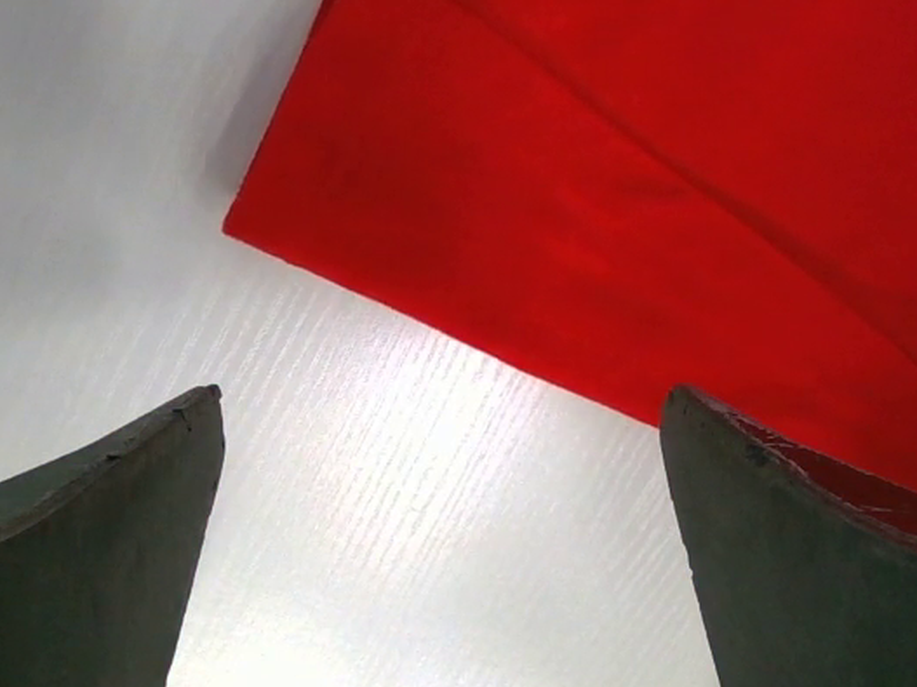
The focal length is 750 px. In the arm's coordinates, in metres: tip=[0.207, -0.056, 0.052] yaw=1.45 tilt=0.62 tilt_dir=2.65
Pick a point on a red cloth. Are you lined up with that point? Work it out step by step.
Red cloth: at (736, 146)
Spot straight below the gripper: (394, 335)
Error right in the picture: about 0.092 m
Error up in the picture: about 0.046 m
Picture right, in the arm's axes = (cos(yaw), sin(yaw)) = (cos(1.45), sin(1.45)) = (0.121, 0.993)
Picture up, in the arm's axes = (-sin(yaw), cos(yaw)) = (-0.993, 0.121)
Move = error right * picture right + error up * picture up = 0.092 * (0.121, 0.993) + 0.046 * (-0.993, 0.121) = (-0.035, 0.097) m
Goal = tip + move = (0.207, -0.056) + (-0.035, 0.097) = (0.172, 0.041) m
Distance to move = sqrt((-0.035)^2 + 0.097^2) = 0.103 m
Lined up (within 0.02 m)? 0.103 >= 0.02, so no
